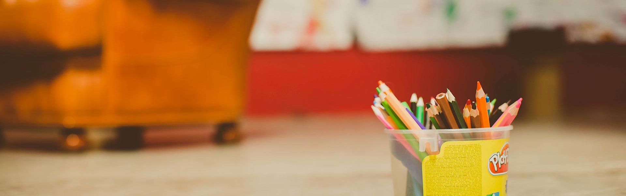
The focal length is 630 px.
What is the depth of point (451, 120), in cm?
51.7
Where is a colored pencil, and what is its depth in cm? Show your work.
Location: (403, 116)
Edge pixels: (379, 80), (429, 153)
Apparent span = sqrt((429 - 379)**2 + (153 - 80)**2) = 88 px
Real span ~ 7.3 cm
Depth = focal length * real span / apparent span = 630 * 7.3 / 88 = 52.3 cm
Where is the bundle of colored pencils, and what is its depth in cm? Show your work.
Location: (440, 115)
Edge pixels: (376, 115), (516, 115)
Apparent span = 516 - 376 = 140 px
Real span ~ 11.6 cm
Depth = focal length * real span / apparent span = 630 * 11.6 / 140 = 52.2 cm
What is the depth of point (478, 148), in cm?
51.3
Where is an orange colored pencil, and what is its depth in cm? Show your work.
Location: (481, 105)
Edge pixels: (477, 82), (485, 127)
Apparent span = sqrt((485 - 477)**2 + (127 - 82)**2) = 46 px
Real span ~ 3.8 cm
Depth = focal length * real span / apparent span = 630 * 3.8 / 46 = 52.0 cm
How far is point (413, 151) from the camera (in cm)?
52.7
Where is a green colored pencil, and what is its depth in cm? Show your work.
Location: (406, 135)
Edge pixels: (383, 101), (423, 159)
Apparent span = sqrt((423 - 383)**2 + (159 - 101)**2) = 70 px
Real span ~ 5.9 cm
Depth = focal length * real span / apparent span = 630 * 5.9 / 70 = 53.1 cm
